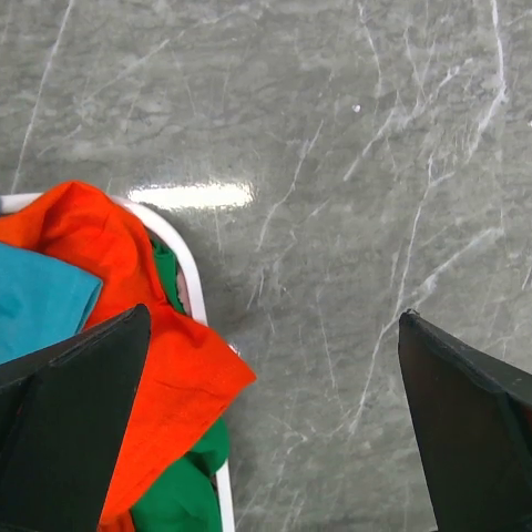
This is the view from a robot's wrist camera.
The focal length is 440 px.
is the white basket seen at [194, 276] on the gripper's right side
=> no
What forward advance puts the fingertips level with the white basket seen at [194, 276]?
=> 11.0 centimeters
